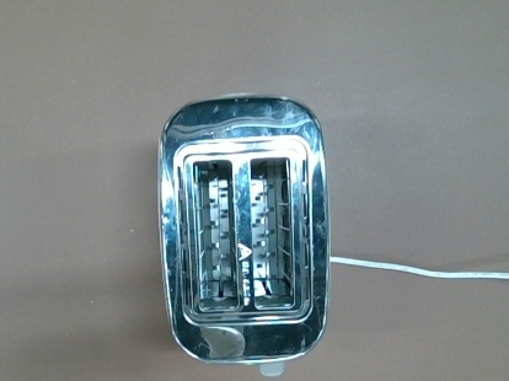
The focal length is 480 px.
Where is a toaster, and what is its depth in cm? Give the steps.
Pixel: (244, 230)
Edges: (240, 96), (249, 363)
Size in pixels = sqrt((249 - 240)**2 + (363 - 96)**2) = 267 px
Real size ~ 24.7 cm
Depth = focal length * real size / size in pixels = 480 * 24.7 / 267 = 44.4 cm
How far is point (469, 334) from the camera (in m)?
0.618
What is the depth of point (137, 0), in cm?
59.2
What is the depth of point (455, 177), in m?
0.596
